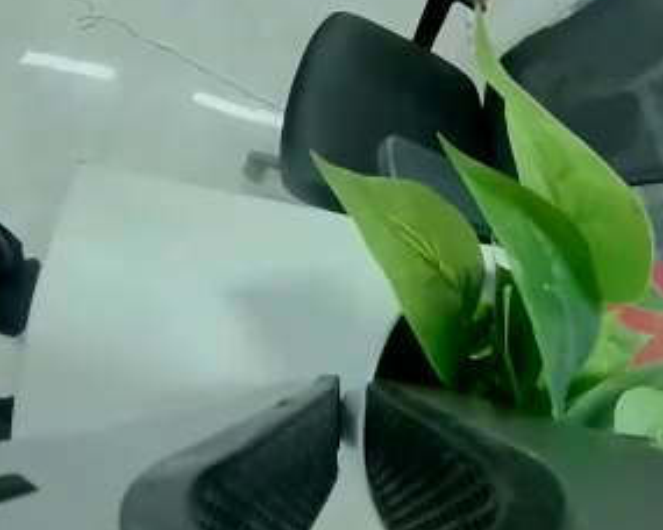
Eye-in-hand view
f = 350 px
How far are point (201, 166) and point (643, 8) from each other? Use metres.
About 1.185 m
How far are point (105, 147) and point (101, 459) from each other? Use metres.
About 1.048 m
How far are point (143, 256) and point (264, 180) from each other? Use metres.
About 0.946 m
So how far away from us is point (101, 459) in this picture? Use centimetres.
About 15.6 cm
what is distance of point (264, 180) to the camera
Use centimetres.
About 108.5 cm
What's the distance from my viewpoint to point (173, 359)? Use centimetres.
About 18.0 cm
